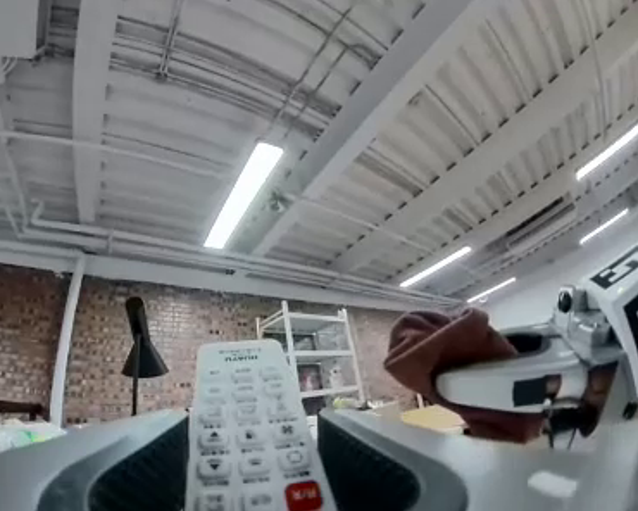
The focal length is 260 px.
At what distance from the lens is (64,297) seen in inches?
70.23

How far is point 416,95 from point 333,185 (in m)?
1.175

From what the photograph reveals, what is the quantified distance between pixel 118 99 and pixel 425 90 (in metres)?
2.428

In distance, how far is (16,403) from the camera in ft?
2.548

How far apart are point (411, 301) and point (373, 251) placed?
2518mm

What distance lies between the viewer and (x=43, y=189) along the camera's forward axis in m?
1.637

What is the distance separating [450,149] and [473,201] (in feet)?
4.080

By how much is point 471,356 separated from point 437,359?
27mm

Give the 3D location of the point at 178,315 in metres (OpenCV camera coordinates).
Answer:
(-1.506, 0.641, 2.509)

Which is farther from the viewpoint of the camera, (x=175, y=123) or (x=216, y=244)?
(x=216, y=244)

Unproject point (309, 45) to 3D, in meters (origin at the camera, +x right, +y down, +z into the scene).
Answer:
(0.013, -1.456, 1.624)

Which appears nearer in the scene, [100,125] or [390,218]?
[100,125]

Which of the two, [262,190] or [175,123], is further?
[262,190]

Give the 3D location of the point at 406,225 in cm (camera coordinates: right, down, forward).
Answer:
(112.3, -39.2, 347.6)

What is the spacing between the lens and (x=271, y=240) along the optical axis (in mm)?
2831

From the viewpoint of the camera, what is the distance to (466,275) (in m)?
5.883

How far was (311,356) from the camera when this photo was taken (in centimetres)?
276.4

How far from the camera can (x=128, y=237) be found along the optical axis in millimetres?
2088

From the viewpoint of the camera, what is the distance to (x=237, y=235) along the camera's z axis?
309.4 cm

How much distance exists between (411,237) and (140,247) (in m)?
3.769

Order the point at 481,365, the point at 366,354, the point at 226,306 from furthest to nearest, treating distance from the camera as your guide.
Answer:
the point at 366,354 → the point at 226,306 → the point at 481,365

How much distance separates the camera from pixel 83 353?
1.664m

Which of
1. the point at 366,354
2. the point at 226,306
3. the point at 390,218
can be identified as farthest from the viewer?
the point at 366,354
